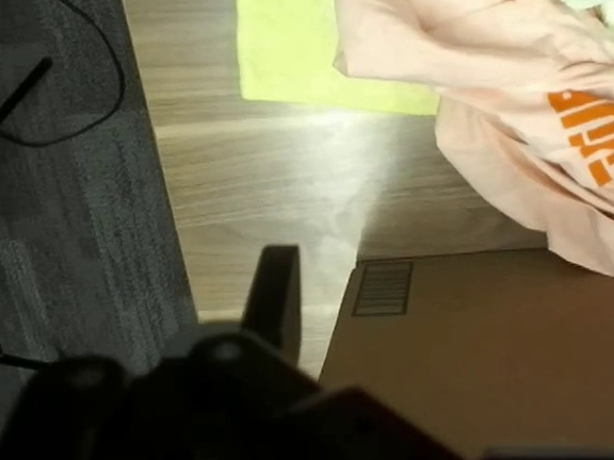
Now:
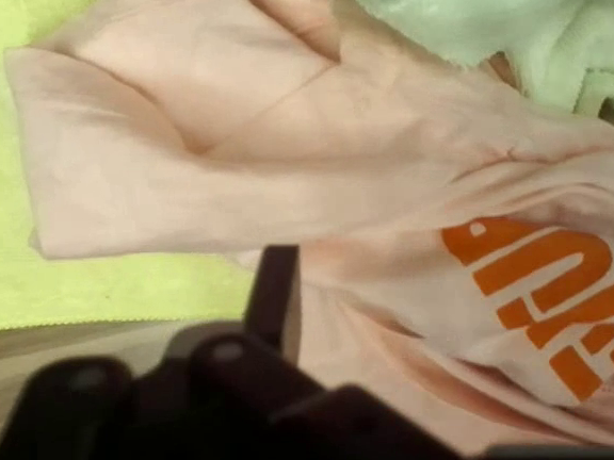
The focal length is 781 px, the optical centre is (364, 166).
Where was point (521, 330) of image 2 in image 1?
[577, 148]
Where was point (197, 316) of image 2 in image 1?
[390, 111]
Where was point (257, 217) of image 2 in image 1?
[459, 73]
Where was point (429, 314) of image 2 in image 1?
[533, 132]
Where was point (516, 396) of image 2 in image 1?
[566, 180]
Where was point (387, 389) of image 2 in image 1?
[496, 166]
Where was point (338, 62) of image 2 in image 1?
out of view
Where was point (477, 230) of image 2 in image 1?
[566, 96]
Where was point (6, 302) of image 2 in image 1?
[284, 86]
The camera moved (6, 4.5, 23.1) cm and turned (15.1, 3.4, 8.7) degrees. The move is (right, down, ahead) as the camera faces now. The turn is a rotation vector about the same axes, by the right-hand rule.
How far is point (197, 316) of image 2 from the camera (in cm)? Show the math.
Same point in image 1: (390, 111)
Lens distortion: small
With the camera's turn undone = (390, 111) rotated by (-15.1, -3.4, -8.7) degrees = (351, 318)
Disparity in x = 351 - 197 = 154 px
Pixels from centre = 351 - 364 = -13 px
Depth = (focal length · move right - pixels from centre · move ahead) / disparity = (781 · 6 - (-13) · 23.1) / 154 = (4686 - (-300.3)) / 154 = 4986.3 / 154 = 32.4 cm
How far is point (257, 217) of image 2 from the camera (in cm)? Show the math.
Same point in image 1: (459, 73)
Lens distortion: small
With the camera's turn undone = (459, 73) rotated by (-15.1, -3.4, -8.7) degrees = (413, 269)
Disparity in x = 413 - 257 = 156 px
Pixels from centre = 413 - 364 = 49 px
Depth = (focal length · move right - pixels from centre · move ahead) / disparity = (781 · 6 - 49 · 23.1) / 156 = (4686 - 1131.9) / 156 = 3554.1 / 156 = 22.8 cm
